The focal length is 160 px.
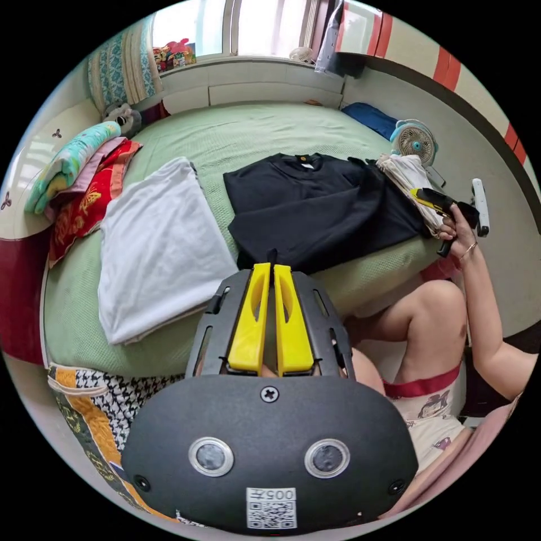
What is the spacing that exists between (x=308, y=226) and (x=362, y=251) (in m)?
0.131

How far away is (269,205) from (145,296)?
0.970 ft

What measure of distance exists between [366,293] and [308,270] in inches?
6.16

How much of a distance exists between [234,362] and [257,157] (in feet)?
1.668

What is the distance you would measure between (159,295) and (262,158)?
44.2cm

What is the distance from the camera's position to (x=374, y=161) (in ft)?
1.353

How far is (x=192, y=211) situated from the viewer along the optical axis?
249 mm

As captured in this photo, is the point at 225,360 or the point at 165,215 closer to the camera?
the point at 225,360

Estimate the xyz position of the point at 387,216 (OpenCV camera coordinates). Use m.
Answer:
(0.309, -0.156, 0.345)

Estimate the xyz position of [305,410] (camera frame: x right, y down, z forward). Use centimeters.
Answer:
(1.1, 4.7, 4.2)

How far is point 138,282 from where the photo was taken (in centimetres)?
19.7

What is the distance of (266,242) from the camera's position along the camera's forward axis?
0.298 metres

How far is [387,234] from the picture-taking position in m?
0.328

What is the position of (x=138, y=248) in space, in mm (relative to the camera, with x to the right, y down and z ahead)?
(-231, -45, 210)

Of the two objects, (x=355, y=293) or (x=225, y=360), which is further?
(x=355, y=293)

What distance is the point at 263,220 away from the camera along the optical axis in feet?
1.002

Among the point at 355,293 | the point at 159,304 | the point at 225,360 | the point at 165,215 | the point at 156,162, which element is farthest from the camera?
the point at 156,162

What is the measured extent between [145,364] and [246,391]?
313 mm

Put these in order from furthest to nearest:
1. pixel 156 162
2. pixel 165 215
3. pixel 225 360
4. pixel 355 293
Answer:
1. pixel 156 162
2. pixel 355 293
3. pixel 165 215
4. pixel 225 360

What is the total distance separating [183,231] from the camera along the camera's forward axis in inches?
9.39

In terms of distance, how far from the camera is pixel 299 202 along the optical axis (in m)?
0.327

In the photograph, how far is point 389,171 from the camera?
35.7 cm

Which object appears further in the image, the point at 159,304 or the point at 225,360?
the point at 159,304
